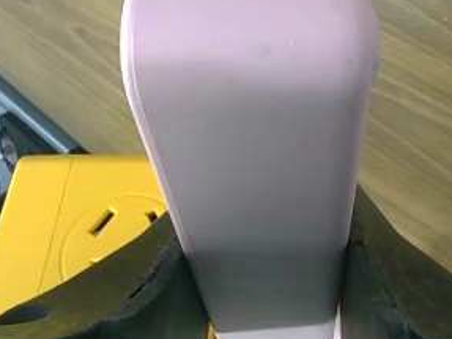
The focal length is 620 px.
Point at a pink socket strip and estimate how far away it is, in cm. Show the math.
Pixel: (249, 93)
Edge pixels: (139, 128), (363, 135)
Size in pixels = √((363 − 139)² + (135 − 128)²) = 224 px
True size ≈ 2.9 cm
Depth = focal length × true size ÷ size in pixels = 620 × 2.9 ÷ 224 = 8.0 cm
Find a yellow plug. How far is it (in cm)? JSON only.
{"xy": [84, 235], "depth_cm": 15.5}
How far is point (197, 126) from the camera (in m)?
0.080
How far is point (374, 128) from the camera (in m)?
0.281
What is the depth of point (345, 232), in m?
0.103
